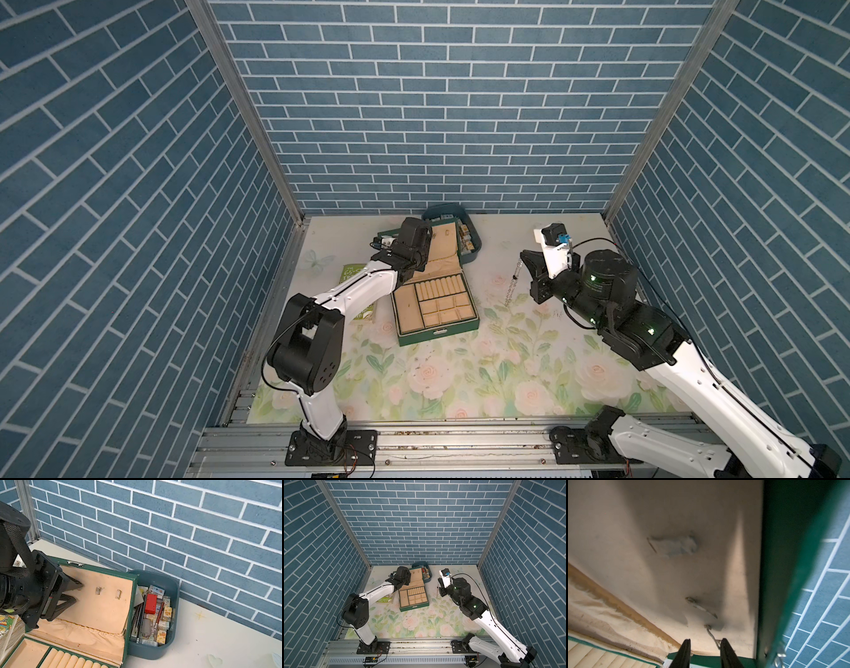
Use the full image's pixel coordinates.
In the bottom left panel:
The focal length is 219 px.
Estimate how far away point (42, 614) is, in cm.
33.3
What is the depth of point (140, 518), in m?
0.636
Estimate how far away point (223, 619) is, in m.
0.631
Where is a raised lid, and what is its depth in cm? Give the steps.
Location: (107, 606)
Edges: (74, 649), (100, 567)
Size in pixels = √((100 − 74)² + (649 − 567)²) = 86 px
Actual size ≈ 18.3 cm
Distance = focal length × actual size / size in pixels = 219 × 18.3 / 86 = 46.6 cm
